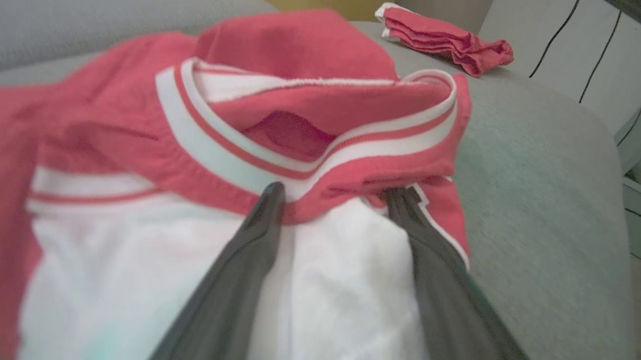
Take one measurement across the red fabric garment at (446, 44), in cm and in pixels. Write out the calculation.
Real span ≈ 18.5 cm
Edge pixels: (382, 23), (507, 64)
Span in pixels = √((507 − 382)² + (64 − 23)²) = 132 px
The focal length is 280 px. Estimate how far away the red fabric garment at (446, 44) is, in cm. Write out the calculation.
Distance from the camera = focal length × real span / span in pixels = 280 × 18.5 / 132 = 39.2 cm
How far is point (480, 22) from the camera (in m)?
0.822
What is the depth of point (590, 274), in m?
0.172
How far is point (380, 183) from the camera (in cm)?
9.7
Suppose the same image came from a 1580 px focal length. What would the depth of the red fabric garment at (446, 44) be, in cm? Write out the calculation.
Distance from the camera = focal length × real span / span in pixels = 1580 × 18.5 / 132 = 221.4 cm
